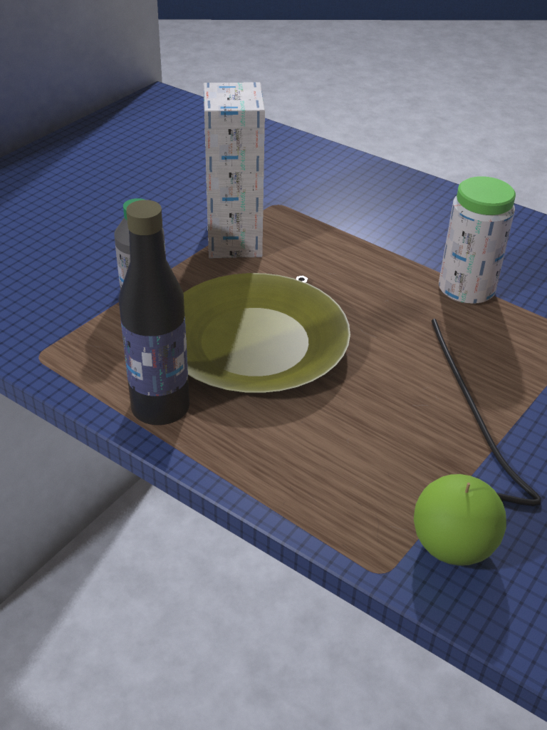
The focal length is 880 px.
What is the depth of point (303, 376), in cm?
91.9
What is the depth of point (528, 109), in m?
3.516
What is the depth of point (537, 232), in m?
1.171
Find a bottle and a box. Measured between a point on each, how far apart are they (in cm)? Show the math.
Bottle: pixel (153, 322), depth: about 79.6 cm
Box: pixel (234, 168), depth: about 102.5 cm
Offset in the image plane: about 20.1 cm
Depth offset = 102.5 - 79.6 = 22.9 cm
Total distance = sqrt(offset in the image plane^2 + depth offset^2) = sqrt(20.1^2 + 22.9^2) = 30.5 cm
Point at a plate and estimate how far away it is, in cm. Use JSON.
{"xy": [261, 332], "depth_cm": 99.0}
